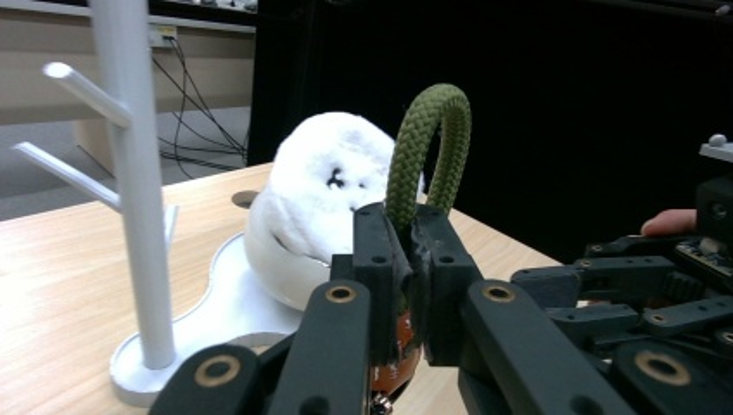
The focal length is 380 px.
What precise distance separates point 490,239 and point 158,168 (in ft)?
1.448

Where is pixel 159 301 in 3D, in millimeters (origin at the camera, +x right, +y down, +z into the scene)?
(-126, 57, 228)

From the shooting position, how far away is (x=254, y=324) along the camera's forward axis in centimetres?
30.1

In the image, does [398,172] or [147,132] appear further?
[147,132]

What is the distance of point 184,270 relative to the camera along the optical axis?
14.09 inches

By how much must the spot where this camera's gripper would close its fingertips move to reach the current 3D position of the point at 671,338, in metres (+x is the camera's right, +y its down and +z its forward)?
(0.117, 0.047, 0.041)

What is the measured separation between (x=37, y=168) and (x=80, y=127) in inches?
10.51

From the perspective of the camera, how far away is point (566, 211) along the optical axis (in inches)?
39.00

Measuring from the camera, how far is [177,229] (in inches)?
16.15

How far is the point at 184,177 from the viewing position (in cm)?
175.7

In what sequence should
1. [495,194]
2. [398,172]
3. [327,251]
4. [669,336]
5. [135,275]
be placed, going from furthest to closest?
[495,194] → [327,251] → [135,275] → [669,336] → [398,172]

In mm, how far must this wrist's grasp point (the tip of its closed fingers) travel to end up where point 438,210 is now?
16

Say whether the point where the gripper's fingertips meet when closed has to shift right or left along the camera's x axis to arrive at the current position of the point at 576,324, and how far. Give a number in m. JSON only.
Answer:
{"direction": "right", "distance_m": 0.077}

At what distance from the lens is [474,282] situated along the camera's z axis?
2.98 inches

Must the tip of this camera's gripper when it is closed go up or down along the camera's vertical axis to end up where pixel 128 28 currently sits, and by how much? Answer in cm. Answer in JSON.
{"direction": "up", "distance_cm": 8.1}

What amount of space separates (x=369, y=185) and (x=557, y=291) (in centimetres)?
17.5

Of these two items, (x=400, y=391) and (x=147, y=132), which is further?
(x=147, y=132)

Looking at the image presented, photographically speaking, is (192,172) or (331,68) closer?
(331,68)

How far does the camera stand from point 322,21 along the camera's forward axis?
1284mm

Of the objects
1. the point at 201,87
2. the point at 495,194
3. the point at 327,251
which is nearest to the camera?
the point at 327,251

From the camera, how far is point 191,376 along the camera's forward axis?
54 millimetres

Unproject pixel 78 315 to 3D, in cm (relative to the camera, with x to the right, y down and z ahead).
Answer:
(-22.6, 8.5, 29.2)

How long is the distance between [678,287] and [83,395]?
1.150 feet

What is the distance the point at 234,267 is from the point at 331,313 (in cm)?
31.5

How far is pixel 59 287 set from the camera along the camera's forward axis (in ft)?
1.018

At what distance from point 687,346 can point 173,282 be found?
1.183ft

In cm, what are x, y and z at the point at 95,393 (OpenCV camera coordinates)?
(-17.8, 12.2, 24.4)
